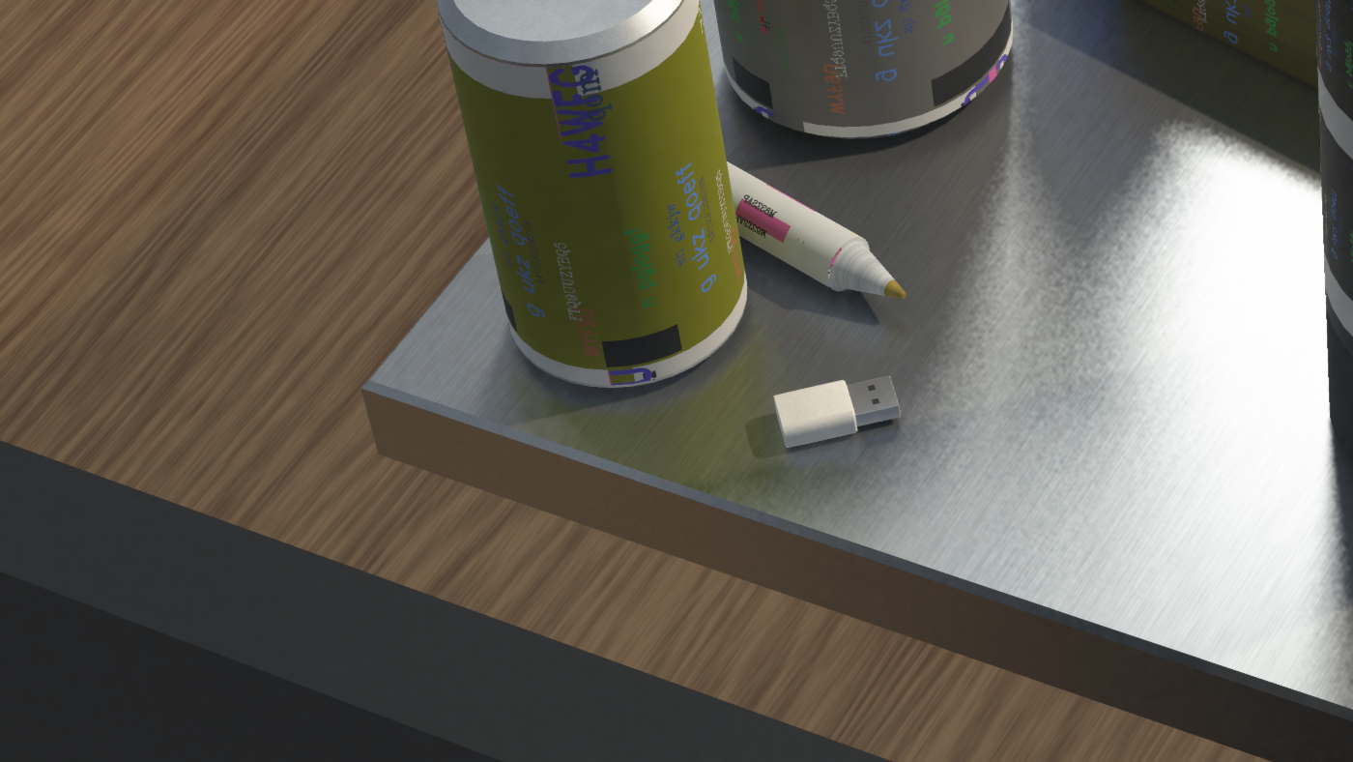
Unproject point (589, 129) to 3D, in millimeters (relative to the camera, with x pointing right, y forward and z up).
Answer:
(-22, 1041, 64)

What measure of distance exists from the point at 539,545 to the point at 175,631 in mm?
1758

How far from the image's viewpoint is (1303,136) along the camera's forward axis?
1.145 m

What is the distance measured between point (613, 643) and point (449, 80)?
0.499 m

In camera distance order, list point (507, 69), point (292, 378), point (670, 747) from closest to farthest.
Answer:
1. point (670, 747)
2. point (507, 69)
3. point (292, 378)

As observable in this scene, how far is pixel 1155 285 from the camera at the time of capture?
111.1 cm

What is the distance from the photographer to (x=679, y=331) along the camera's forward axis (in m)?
1.096

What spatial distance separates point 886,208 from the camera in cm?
114.7

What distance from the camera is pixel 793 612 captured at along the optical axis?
2.233 meters

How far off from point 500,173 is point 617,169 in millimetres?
33

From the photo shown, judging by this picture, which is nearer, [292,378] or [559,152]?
[559,152]

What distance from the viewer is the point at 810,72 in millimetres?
1148

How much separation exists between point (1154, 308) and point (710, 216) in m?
0.123

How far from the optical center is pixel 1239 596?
1028mm

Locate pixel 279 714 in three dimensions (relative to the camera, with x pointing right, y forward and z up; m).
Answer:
(-0.052, 0.536, -0.043)

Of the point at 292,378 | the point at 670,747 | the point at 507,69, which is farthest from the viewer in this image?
the point at 292,378

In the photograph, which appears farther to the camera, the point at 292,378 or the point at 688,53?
the point at 292,378

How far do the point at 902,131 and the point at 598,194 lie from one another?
13.8 centimetres

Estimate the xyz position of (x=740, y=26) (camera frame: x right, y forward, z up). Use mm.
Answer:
(18, 1154, 99)

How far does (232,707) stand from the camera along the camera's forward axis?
21.32 inches

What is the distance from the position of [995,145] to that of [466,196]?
1.371m

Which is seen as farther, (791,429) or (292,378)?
(292,378)

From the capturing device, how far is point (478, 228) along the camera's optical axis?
249.0 centimetres
